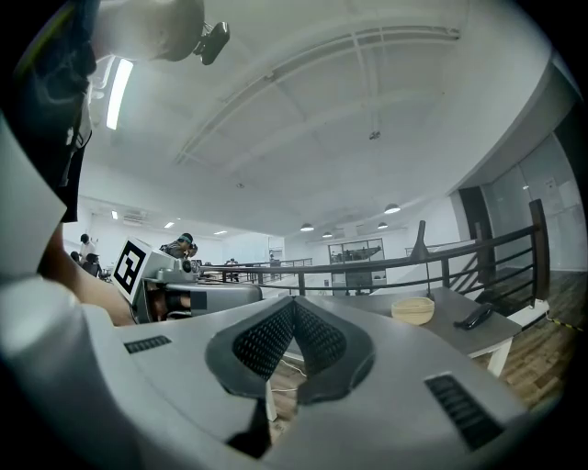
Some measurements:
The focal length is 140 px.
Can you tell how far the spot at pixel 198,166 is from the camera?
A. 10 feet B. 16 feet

A

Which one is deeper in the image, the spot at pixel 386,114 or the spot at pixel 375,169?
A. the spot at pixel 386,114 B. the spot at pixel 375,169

B

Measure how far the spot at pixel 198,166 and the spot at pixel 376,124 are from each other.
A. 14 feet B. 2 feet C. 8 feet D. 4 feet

A

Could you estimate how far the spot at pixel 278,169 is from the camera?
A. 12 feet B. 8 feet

A

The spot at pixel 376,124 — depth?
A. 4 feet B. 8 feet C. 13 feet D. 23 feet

B

